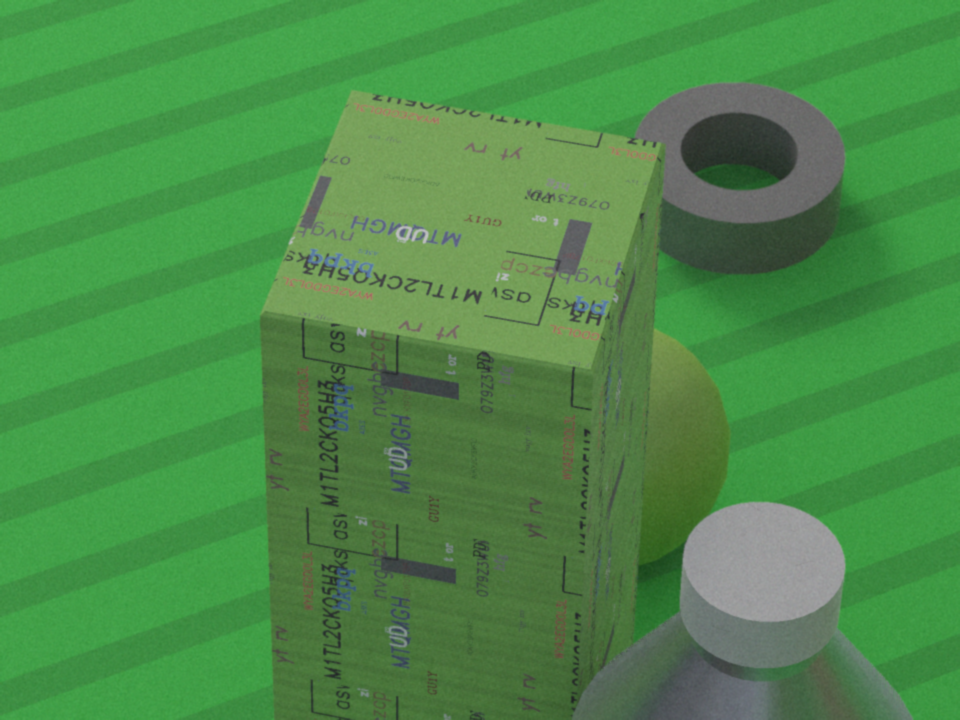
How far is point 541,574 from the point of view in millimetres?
758

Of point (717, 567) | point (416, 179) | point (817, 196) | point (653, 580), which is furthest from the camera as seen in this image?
point (817, 196)

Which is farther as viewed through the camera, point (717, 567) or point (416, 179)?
point (416, 179)

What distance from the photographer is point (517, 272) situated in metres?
0.735

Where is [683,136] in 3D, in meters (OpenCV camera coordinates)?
(0.055, -0.061, 1.039)

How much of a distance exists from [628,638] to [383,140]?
153mm

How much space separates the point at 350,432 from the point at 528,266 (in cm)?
4.8

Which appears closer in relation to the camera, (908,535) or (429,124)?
(429,124)

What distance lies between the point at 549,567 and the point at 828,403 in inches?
9.91

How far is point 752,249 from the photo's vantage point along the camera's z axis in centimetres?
102.2

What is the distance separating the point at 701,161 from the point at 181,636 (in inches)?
8.63

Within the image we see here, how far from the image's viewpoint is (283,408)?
0.743 m

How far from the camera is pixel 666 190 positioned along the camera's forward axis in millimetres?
1024

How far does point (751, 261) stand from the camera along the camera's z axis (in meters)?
1.025

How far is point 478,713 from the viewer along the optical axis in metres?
0.793

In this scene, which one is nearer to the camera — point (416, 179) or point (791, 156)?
point (416, 179)

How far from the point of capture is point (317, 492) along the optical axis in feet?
2.485

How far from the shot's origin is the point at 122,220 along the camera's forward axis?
1040 millimetres

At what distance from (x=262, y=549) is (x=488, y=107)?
17.9 cm

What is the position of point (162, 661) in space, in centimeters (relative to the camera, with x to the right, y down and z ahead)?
(-7.7, 7.3, 92.8)

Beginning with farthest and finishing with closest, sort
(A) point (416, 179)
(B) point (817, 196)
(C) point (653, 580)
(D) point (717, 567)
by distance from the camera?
(B) point (817, 196), (C) point (653, 580), (A) point (416, 179), (D) point (717, 567)

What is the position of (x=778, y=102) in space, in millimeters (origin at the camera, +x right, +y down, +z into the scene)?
(82, -71, 1050)
